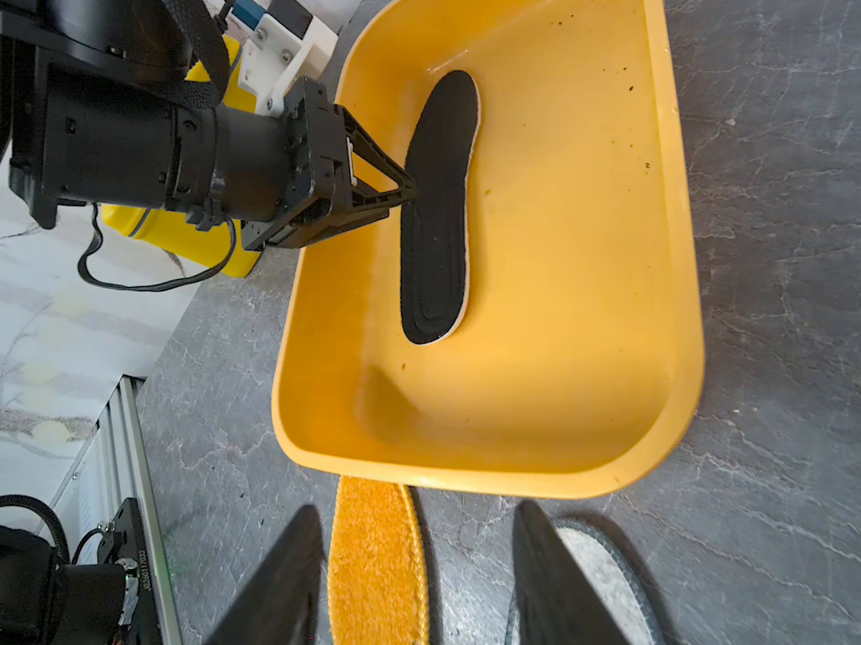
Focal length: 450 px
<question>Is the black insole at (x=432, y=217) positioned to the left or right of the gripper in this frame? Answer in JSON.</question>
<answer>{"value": "right"}</answer>
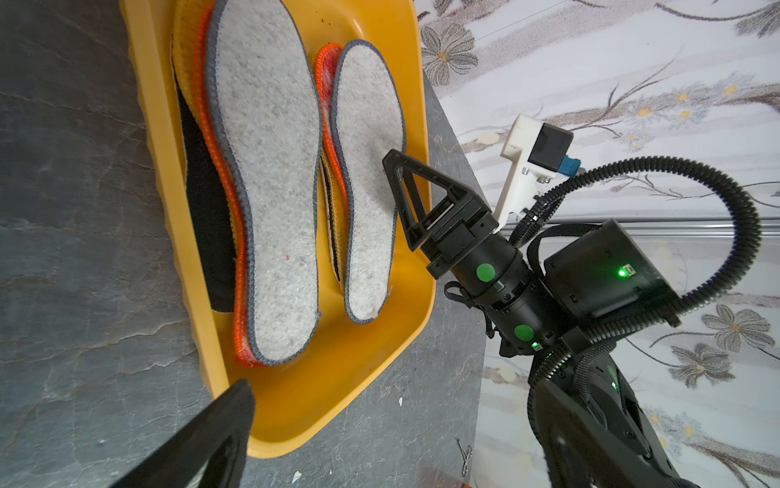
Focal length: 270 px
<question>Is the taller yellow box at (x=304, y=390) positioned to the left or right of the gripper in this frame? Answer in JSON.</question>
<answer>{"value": "left"}</answer>
